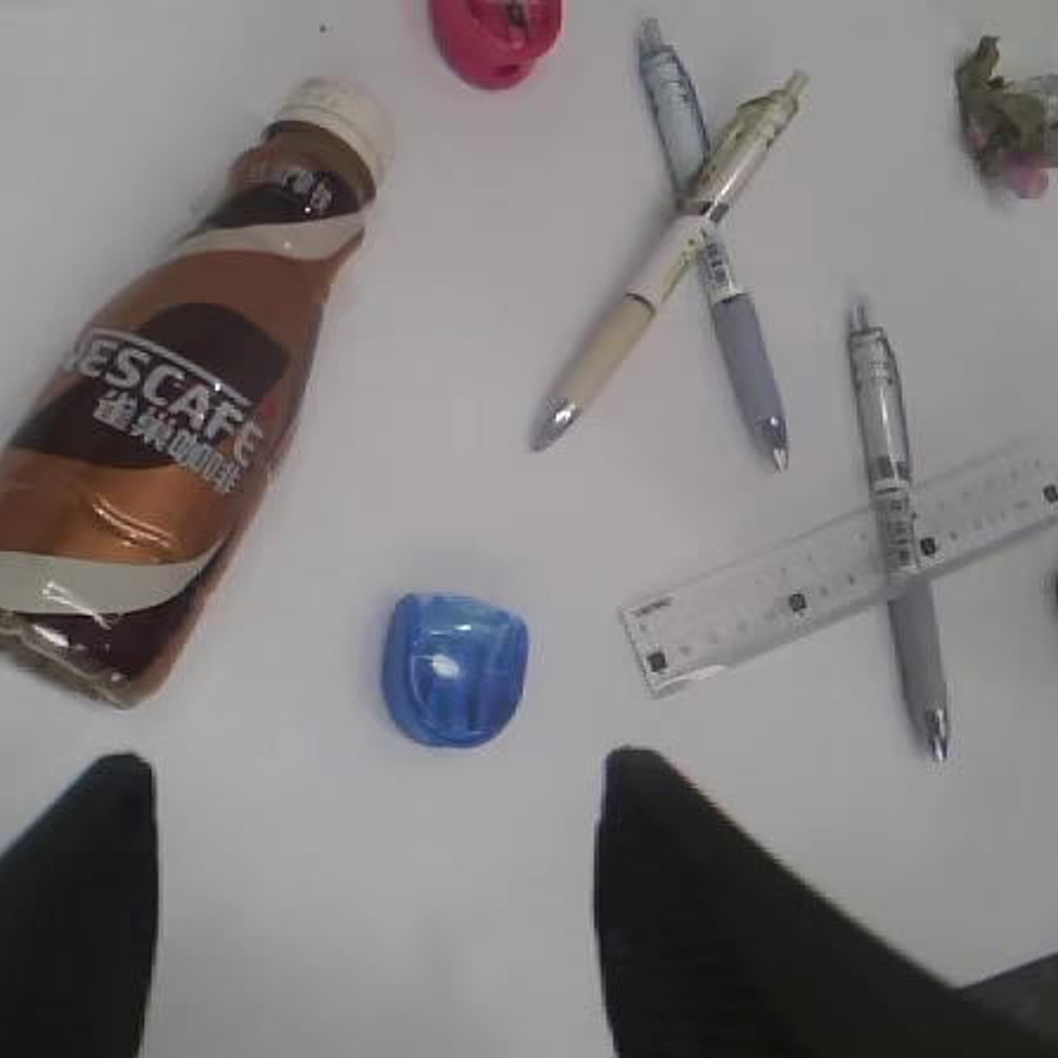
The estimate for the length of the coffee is 164 millimetres.
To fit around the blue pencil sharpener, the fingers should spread 38 millimetres.
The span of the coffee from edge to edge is 52 millimetres.
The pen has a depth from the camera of 372 millimetres.
